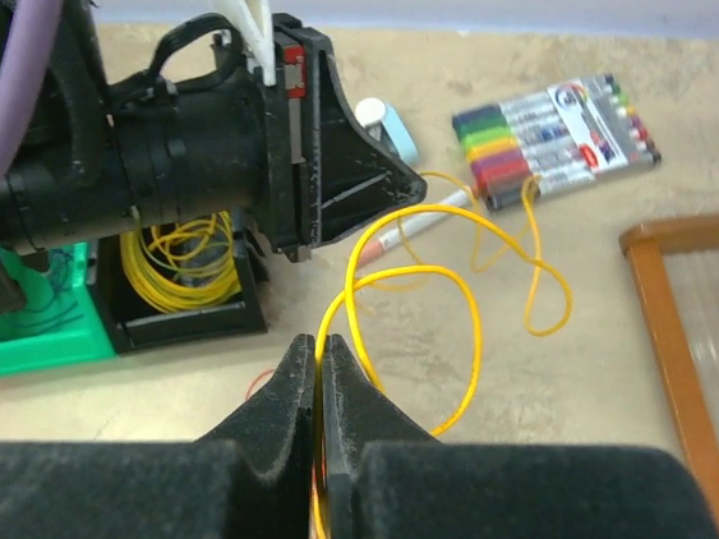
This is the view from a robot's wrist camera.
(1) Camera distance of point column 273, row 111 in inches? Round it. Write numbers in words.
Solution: nine inches
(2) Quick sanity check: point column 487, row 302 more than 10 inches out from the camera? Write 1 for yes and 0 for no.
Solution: 1
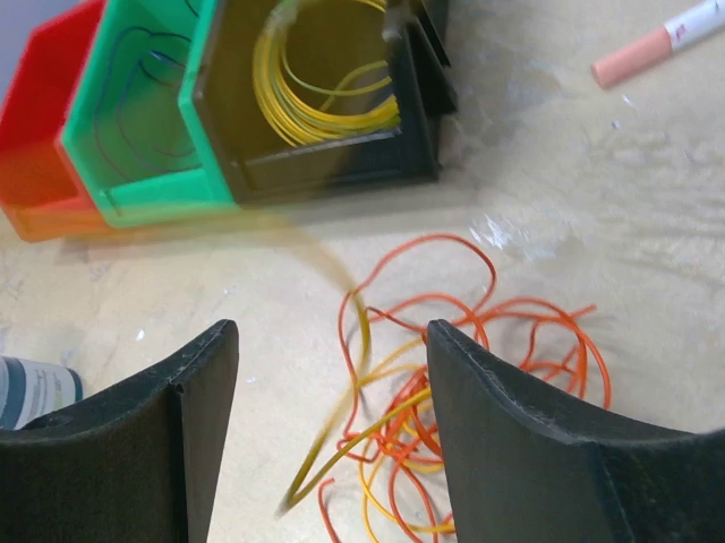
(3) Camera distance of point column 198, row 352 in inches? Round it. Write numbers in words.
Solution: four inches
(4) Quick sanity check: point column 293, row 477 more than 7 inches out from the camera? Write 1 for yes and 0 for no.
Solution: 1
